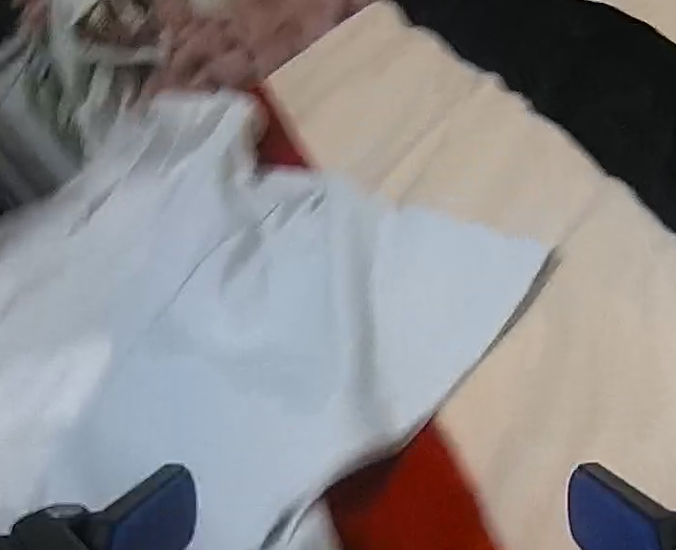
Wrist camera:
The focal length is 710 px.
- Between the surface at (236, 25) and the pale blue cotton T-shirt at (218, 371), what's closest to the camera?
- the pale blue cotton T-shirt at (218, 371)
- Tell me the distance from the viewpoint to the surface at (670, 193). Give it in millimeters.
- about 259 millimeters
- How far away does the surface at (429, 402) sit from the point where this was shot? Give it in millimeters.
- about 237 millimeters
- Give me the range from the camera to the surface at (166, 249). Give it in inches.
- about 15.7 inches
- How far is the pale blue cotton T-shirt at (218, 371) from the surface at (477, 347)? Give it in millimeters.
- about 113 millimeters
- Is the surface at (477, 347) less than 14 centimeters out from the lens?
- no
